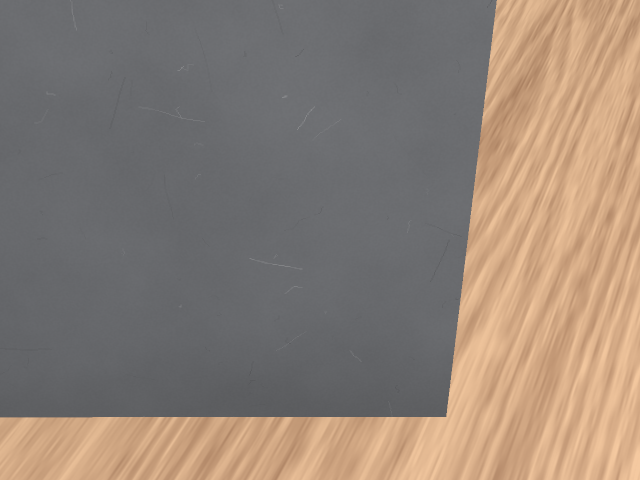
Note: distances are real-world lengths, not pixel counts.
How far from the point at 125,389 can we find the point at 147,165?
0.288ft

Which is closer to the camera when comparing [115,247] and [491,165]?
[115,247]

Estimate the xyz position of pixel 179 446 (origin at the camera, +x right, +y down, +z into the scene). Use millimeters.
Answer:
(-47, 69, 498)

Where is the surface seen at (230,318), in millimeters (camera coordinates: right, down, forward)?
(-30, 26, 489)

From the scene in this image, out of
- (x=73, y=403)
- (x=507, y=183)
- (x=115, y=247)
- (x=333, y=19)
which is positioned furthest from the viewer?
(x=507, y=183)

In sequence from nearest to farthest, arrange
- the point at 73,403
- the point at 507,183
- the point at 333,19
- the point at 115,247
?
the point at 333,19 < the point at 115,247 < the point at 73,403 < the point at 507,183

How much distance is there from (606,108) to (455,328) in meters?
0.263

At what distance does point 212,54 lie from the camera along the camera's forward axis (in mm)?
437

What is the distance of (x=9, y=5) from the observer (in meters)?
0.425

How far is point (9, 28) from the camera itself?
429 mm

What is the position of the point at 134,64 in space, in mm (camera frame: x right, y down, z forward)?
(-55, -52, 438)

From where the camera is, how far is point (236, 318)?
1.606ft

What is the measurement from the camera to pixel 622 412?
1.721ft

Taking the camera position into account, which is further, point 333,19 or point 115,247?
point 115,247

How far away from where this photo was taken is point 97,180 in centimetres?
45.8

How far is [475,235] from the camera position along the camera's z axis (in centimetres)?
61.9

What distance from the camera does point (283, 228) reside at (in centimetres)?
47.2

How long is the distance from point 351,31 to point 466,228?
8.0 centimetres

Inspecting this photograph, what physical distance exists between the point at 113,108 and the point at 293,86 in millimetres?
54

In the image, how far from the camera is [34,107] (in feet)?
1.454

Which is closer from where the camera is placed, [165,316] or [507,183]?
[165,316]

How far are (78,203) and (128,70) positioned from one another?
0.161 ft

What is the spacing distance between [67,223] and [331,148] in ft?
0.284
